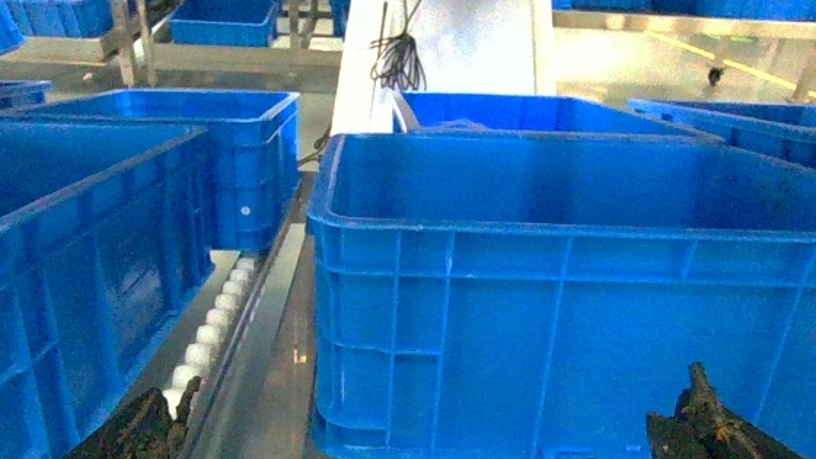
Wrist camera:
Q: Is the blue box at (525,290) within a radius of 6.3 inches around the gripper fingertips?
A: No.
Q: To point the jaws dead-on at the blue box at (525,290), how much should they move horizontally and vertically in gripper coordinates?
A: Right 2.9 inches, down 3.8 inches.
